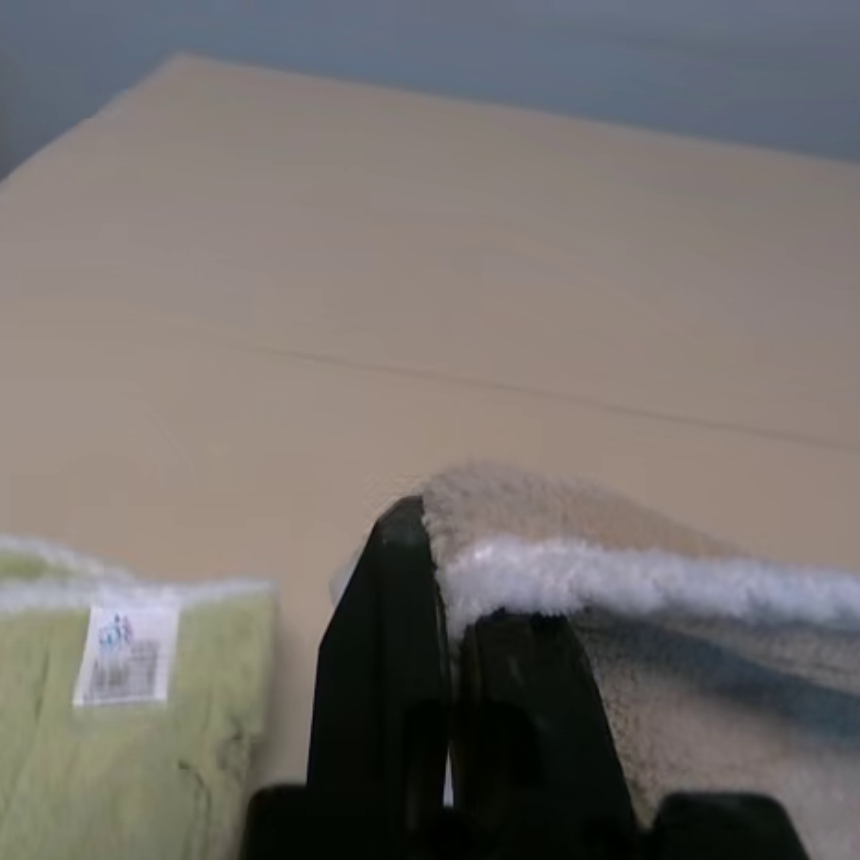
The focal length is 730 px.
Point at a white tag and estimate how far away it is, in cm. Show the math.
Position in the image: (132, 638)
Edges: (84, 655), (172, 655)
Size in the image = 172 - 84 = 88 px
Real size ≈ 2.3 cm
Depth = focal length * real size / size in the image = 730 * 2.3 / 88 = 19.1 cm
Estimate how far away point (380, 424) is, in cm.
34.3
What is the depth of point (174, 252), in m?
0.45
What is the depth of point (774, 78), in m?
1.04
